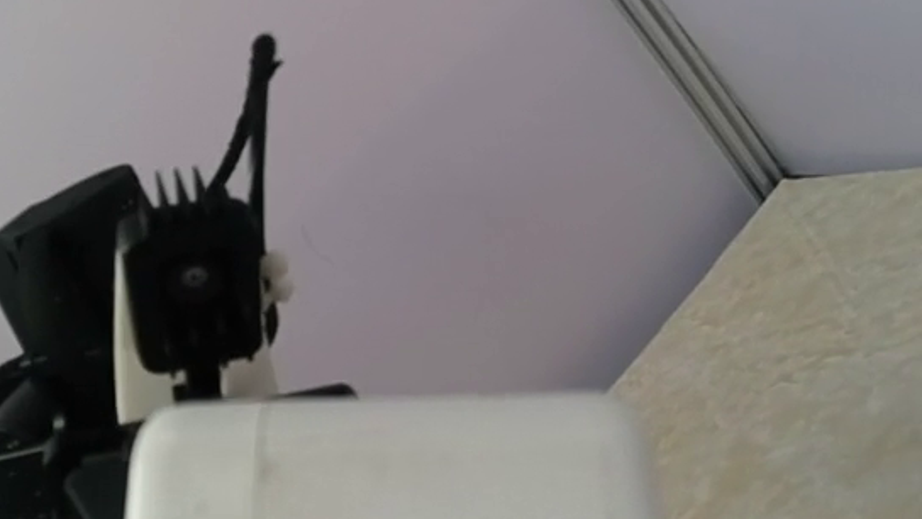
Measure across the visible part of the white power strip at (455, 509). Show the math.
True size ≈ 5.4 cm
Opposite edges: (127, 509), (655, 509)
Apparent size = 655 − 127 = 528 px
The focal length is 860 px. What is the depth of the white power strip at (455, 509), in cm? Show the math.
Depth = focal length × true size / apparent size = 860 × 5.4 / 528 = 8.8 cm
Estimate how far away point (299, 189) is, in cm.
75.6
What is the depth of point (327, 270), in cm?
76.2
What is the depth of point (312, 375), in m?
0.754
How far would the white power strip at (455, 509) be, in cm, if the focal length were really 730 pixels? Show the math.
Depth = focal length × true size / apparent size = 730 × 5.4 / 528 = 7.5 cm
